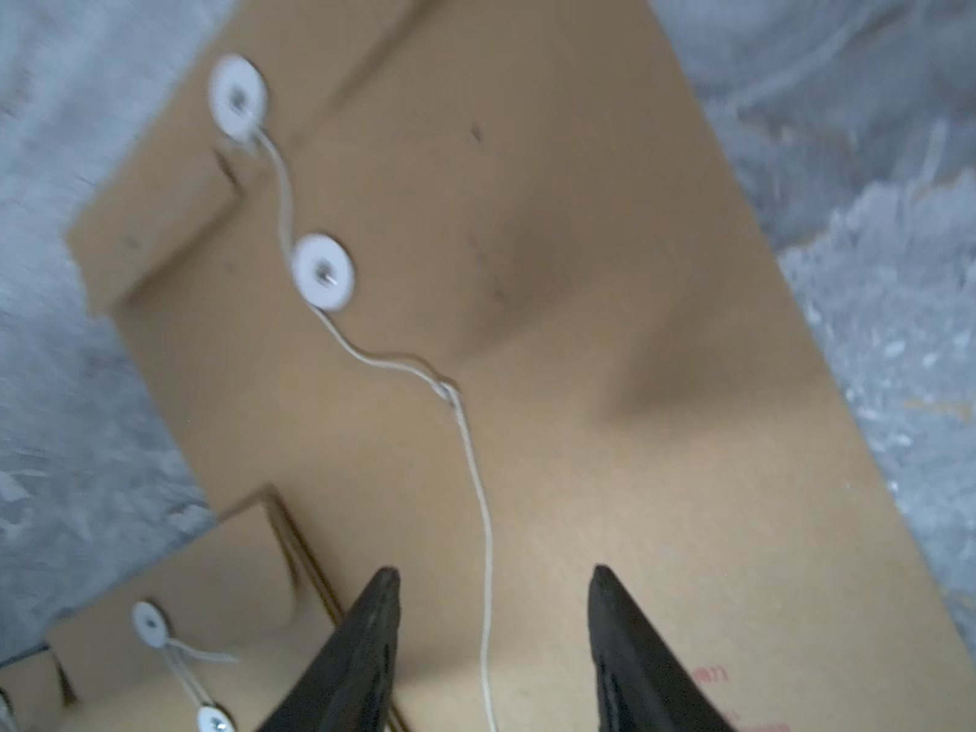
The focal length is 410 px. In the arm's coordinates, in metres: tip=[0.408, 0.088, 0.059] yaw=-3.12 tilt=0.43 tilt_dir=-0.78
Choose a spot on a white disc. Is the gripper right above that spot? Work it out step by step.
White disc: pixel (320, 263)
Going straight down, the gripper lands at: (541, 494)
Error right in the picture ~ -0.083 m
Error up in the picture ~ 0.073 m
Picture right, in the arm's axes = (cos(yaw), sin(yaw)) = (cos(-3.12), sin(-3.12)) = (-1.000, -0.022)
Picture up, in the arm's axes = (-sin(yaw), cos(yaw)) = (0.022, -1.000)
Move = error right * picture right + error up * picture up = -0.083 * (-1.000, -0.022) + 0.073 * (0.022, -1.000) = (0.085, -0.071) m
New position = tip + move = (0.408, 0.088) + (0.085, -0.071) = (0.493, 0.017) m
Length of the move = sqrt(0.085**2 + (-0.071)**2) = 0.111 m
Lined up (within 0.02 m)? 0.111 >= 0.02, so no
